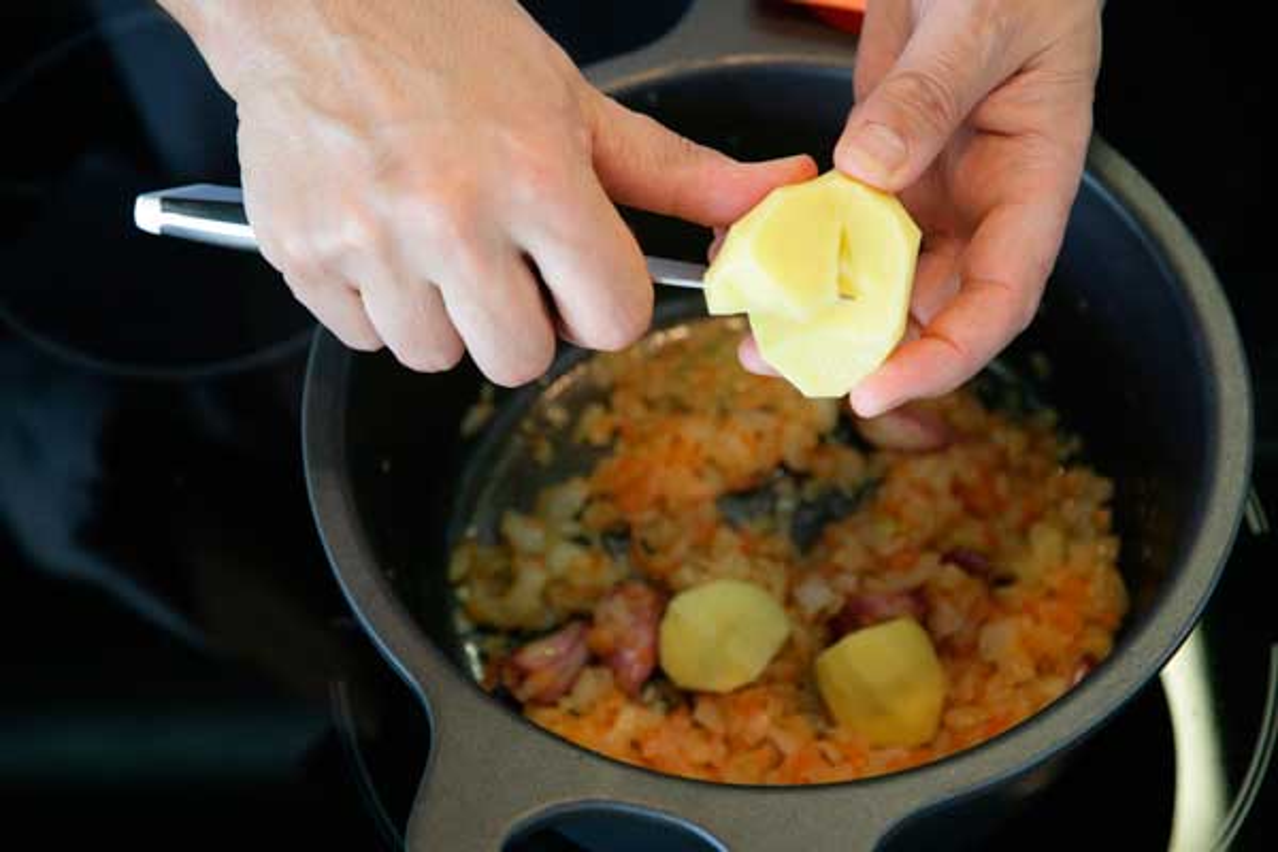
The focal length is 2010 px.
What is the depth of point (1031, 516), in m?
0.665
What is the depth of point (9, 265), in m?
0.692
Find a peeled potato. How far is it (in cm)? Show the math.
Location: (814, 269)
Edges: (797, 386), (842, 175)
Apparent size = √((842 − 797)² + (386 − 175)²) = 216 px
Actual size ≈ 5.6 cm
Depth = focal length × actual size ÷ apparent size = 2010 × 5.6 ÷ 216 = 52.1 cm
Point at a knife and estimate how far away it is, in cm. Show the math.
Location: (237, 231)
Edges: (135, 205), (701, 277)
Apparent size = √((701 − 135)² + (277 − 205)²) = 571 px
Actual size ≈ 15.6 cm
Depth = focal length × actual size ÷ apparent size = 2010 × 15.6 ÷ 571 = 54.9 cm
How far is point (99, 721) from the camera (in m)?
0.618
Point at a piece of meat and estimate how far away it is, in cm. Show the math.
Location: (627, 633)
Edges: (625, 691), (631, 580)
Apparent size = √((631 − 625)² + (691 − 580)²) = 111 px
Actual size ≈ 3.5 cm
Depth = focal length × actual size ÷ apparent size = 2010 × 3.5 ÷ 111 = 63.4 cm
